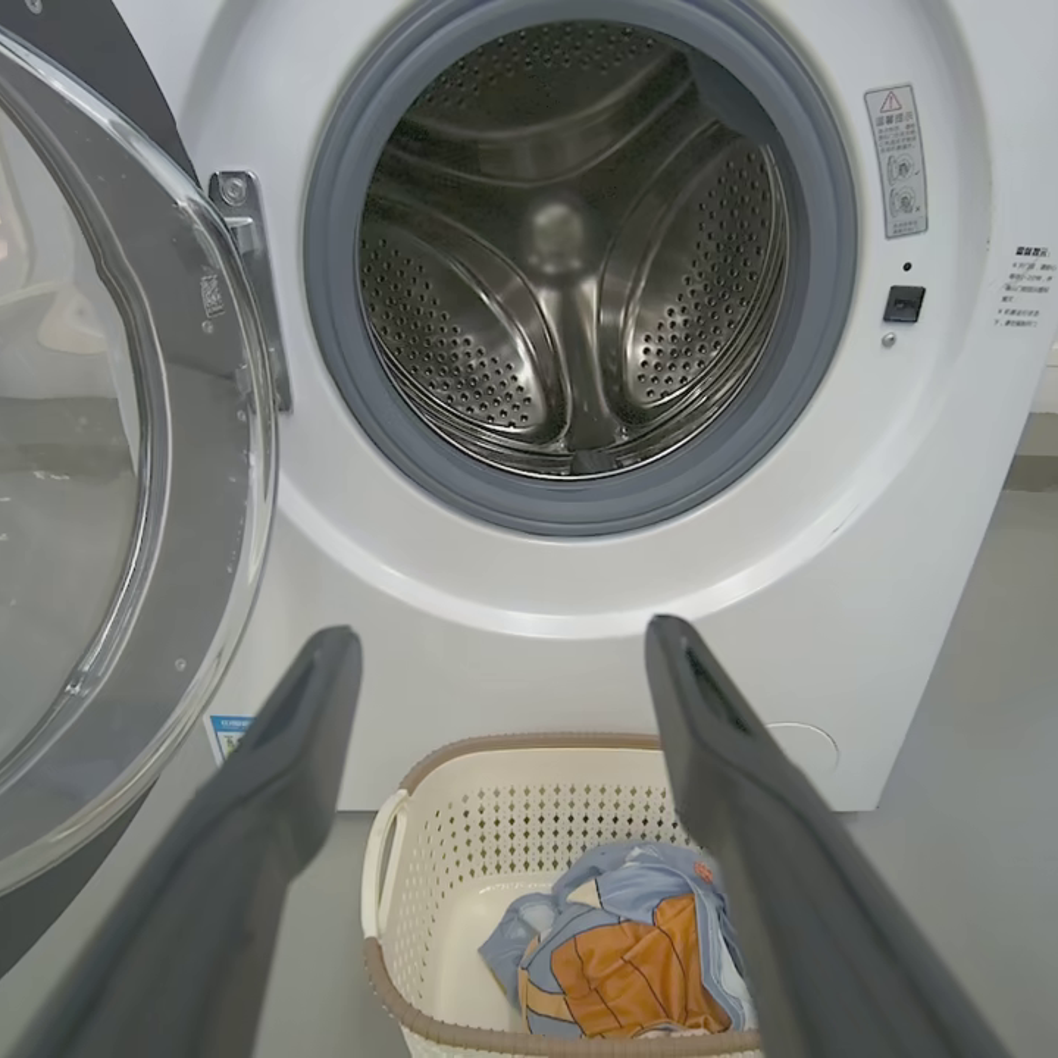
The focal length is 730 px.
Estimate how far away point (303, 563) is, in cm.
49.1
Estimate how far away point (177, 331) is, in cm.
29.8
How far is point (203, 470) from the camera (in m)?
0.321
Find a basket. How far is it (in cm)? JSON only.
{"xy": [515, 803], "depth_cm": 56.1}
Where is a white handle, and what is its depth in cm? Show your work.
Location: (390, 817)
Edges: (365, 937), (394, 794)
Span in the image = sqrt((394 - 365)**2 + (937 - 794)**2) = 146 px
True span ~ 8.8 cm
Distance = focal length * true span / span in the image = 730 * 8.8 / 146 = 44.0 cm
